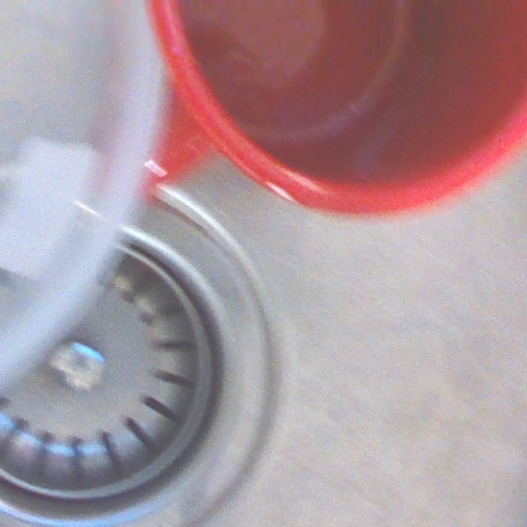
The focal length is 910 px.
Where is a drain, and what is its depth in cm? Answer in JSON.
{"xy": [77, 391], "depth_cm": 27.0}
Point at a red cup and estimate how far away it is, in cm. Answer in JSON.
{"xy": [371, 90], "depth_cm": 25.3}
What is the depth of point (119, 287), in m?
0.266
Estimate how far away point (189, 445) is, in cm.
27.9
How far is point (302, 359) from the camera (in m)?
0.282
